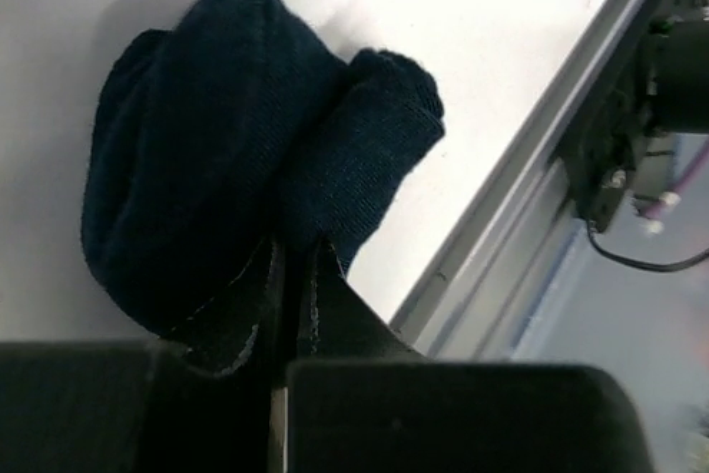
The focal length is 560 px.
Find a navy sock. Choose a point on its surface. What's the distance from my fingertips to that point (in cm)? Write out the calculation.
Where the fingertips would meet: at (302, 245), depth ≈ 14.9 cm
Navy sock: at (227, 161), depth ≈ 11.8 cm
Ahead = object depth − fingertip depth = 11.8 − 14.9 = -3.1 cm
Right of the fingertips ≈ -1.5 cm
Down from the fingertips ≈ -2.1 cm
Total distance = √(ahead² + right² + down²) = √((-3.1)² + (-1.5)² + (-2.1)²) = 4.0 cm
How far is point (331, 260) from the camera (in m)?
0.12
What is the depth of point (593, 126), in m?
0.28
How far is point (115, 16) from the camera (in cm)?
12.2
